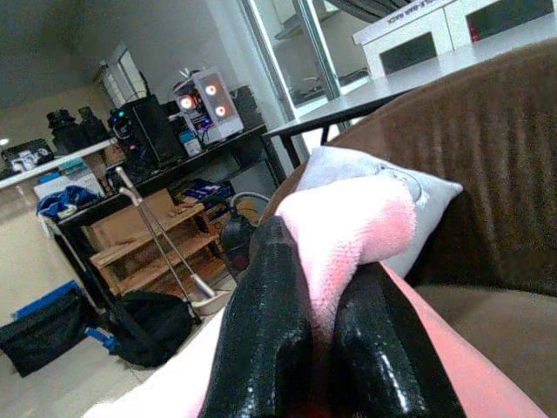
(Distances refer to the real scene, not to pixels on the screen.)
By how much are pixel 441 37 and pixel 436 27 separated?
0.042 metres

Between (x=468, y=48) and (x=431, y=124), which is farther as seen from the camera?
(x=468, y=48)

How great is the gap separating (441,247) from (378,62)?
1.094 m

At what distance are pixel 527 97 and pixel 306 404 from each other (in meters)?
0.629

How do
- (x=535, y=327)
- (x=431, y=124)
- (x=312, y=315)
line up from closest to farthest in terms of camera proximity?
(x=312, y=315), (x=535, y=327), (x=431, y=124)

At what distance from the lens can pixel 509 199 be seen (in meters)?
0.547

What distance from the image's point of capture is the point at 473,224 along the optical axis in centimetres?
58.9

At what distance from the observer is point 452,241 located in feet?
2.030

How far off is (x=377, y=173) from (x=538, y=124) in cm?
23.7

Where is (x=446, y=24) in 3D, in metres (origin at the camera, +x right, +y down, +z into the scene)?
(0.588, -0.640, 1.247)

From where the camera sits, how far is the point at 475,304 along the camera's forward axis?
57.5 cm

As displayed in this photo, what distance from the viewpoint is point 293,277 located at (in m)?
0.063

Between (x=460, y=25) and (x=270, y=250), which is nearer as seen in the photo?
(x=270, y=250)

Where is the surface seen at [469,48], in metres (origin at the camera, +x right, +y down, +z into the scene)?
(0.569, -0.472, 1.057)

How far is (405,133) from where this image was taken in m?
0.675

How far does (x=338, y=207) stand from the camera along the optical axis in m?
0.072

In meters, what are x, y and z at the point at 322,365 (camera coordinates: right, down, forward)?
(0.008, 0.028, 0.063)

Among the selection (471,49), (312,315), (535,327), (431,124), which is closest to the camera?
(312,315)

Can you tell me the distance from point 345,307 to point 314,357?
0.033 feet

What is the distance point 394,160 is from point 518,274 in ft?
0.908

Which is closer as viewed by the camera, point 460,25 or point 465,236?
point 465,236

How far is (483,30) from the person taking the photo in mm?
1171

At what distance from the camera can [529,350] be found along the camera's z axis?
46.4 cm
